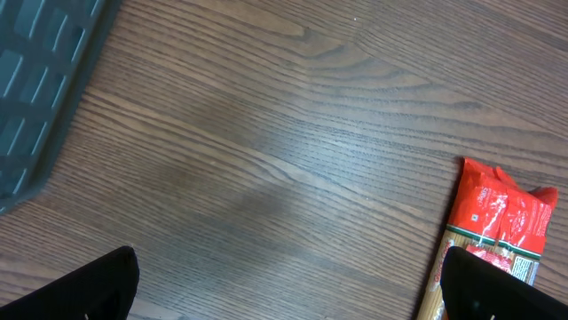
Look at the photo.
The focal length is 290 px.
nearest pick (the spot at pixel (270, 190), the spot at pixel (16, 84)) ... The spot at pixel (16, 84).
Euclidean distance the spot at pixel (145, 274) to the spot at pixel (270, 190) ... 134 millimeters.
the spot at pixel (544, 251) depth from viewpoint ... 284 millimeters.
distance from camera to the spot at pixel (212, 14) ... 261 millimeters.
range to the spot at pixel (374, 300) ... 271 millimeters.
